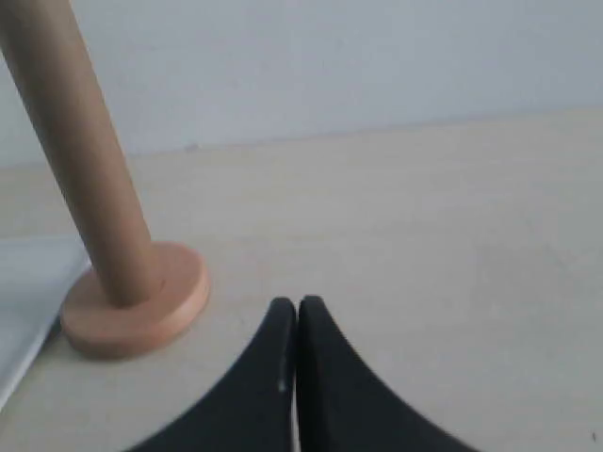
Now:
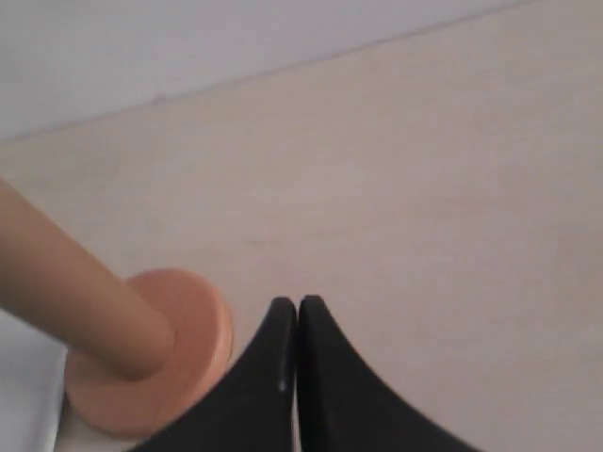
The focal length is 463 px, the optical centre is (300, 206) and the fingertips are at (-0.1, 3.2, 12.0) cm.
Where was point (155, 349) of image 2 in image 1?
[146, 284]
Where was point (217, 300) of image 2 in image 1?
[202, 265]
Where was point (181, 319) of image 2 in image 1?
[170, 274]
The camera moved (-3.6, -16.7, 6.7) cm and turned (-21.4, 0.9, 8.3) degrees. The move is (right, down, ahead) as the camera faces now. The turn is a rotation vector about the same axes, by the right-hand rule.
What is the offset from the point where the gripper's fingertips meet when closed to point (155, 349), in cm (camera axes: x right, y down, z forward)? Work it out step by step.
Same point in image 1: (146, 284)
Lens distortion: small
With the camera's turn undone = (146, 284) rotated by (21.4, -0.9, -8.3) degrees = (138, 132)
Disparity in y = 132 - 349 = -217 px
Pixels from centre = 132 - 206 = -74 px
Depth = (focal length × move down - pixels from centre × move ahead) / disparity = (463 × (-16.7) - (-74) × 6.7) / (-217) = (-7732.1 - (-495.8)) / (-217) = -7236.3 / (-217) = 33.3 cm
Right of the camera ≈ -10.3 cm
Down from the camera ≈ 10.2 cm
Offset = (right, down, depth) - fingertips = (-10.3, 10.2, 33.3) - (-0.1, 3.2, 12.0) = (-10.2, 7.0, 21.3) cm
Between the fingers? no
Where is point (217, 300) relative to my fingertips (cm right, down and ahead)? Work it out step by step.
Same point in image 1: (202, 265)
Lens distortion: small
With the camera's turn undone = (202, 265) rotated by (21.4, -0.9, -8.3) degrees = (190, 105)
Disparity in y = 105 - 300 = -195 px
Pixels from centre = 105 - 206 = -101 px
Depth = (focal length × move down - pixels from centre × move ahead) / disparity = (463 × (-16.7) - (-101) × 6.7) / (-195) = (-7732.1 - (-676.7)) / (-195) = -7055.4 / (-195) = 36.2 cm
Right of the camera = (x - centre x) × depth / focal length = (217 - 300) × 36.2 / 463 = -6.5 cm
Down from the camera = (y - centre y) × depth / focal length = (300 - 206) × 36.2 / 463 = 7.3 cm
Offset = (right, down, depth) - fingertips = (-6.5, 7.3, 36.2) - (-0.1, 3.2, 12.0) = (-6.4, 4.1, 24.2) cm
Between the fingers? no
